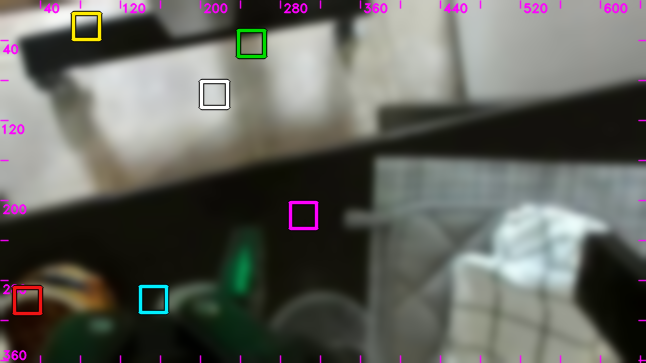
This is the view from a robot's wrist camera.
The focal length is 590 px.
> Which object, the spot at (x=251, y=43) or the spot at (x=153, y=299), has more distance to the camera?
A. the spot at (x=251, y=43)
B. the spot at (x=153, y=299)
A
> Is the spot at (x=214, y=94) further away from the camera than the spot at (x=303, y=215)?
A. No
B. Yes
B
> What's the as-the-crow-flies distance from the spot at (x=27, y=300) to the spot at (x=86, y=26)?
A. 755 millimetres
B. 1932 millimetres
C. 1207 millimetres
A
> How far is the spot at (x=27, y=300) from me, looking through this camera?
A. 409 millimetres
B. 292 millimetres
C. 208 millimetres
A
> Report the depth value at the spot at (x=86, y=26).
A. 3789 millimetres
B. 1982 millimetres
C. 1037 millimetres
C
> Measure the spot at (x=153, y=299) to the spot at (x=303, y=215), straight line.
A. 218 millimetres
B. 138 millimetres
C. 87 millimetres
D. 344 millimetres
B
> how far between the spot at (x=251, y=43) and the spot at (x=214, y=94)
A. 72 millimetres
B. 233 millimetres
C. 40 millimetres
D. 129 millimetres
D
